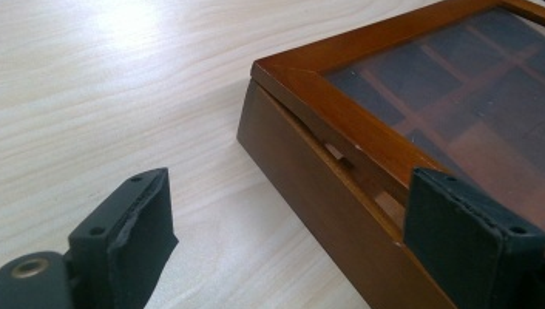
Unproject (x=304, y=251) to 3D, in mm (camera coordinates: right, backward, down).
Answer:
(18, -184, 53)

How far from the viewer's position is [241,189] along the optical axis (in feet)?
0.646

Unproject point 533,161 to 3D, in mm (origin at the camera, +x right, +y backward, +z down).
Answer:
(139, -185, 4)

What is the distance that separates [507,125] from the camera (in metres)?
0.200

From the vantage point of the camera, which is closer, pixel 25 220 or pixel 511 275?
pixel 511 275

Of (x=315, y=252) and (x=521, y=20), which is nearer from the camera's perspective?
(x=315, y=252)

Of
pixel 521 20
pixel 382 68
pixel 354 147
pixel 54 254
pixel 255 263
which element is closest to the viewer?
pixel 54 254

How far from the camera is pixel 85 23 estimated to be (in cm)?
24.7

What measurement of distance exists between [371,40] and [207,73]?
0.114m

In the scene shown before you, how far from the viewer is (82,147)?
0.615 ft

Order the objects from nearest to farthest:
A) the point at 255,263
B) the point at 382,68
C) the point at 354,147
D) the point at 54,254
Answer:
the point at 54,254 → the point at 354,147 → the point at 255,263 → the point at 382,68

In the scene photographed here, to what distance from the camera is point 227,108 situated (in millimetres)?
231

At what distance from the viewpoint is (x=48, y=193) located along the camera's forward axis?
0.550 ft

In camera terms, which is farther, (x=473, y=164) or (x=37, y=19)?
(x=37, y=19)

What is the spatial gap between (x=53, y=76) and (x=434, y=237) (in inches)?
9.20

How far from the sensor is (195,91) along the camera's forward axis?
9.18 inches

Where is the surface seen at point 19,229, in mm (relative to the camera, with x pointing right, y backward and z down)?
(-123, -154, 36)

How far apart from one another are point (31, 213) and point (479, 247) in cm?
18.6

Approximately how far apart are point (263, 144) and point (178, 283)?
0.286ft

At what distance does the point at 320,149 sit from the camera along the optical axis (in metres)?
0.163

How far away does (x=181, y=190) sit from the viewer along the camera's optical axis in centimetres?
18.7

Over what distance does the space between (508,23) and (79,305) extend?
346 millimetres

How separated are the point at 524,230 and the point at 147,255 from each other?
0.079 metres
